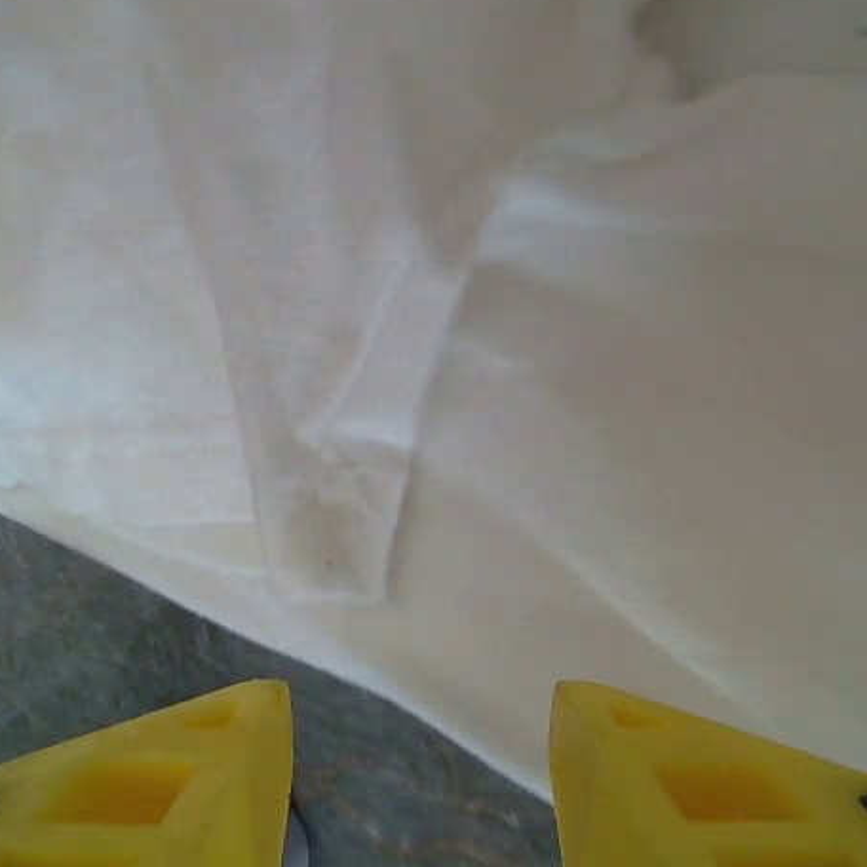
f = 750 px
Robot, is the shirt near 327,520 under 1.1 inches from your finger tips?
Nope.
